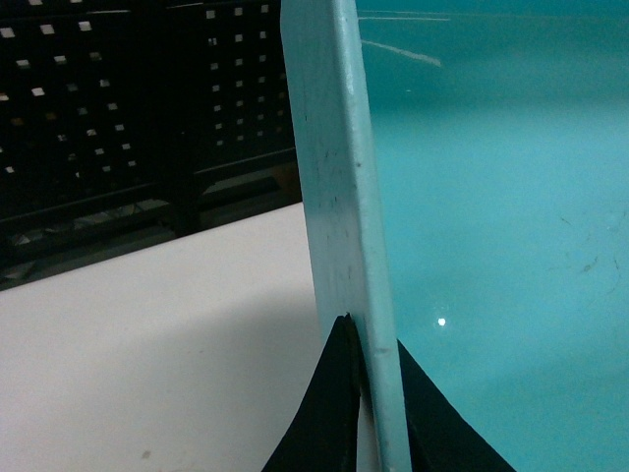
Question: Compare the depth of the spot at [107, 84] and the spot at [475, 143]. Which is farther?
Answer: The spot at [107, 84].

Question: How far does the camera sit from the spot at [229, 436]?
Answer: 0.27 meters.

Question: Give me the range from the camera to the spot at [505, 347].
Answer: 0.18 meters.

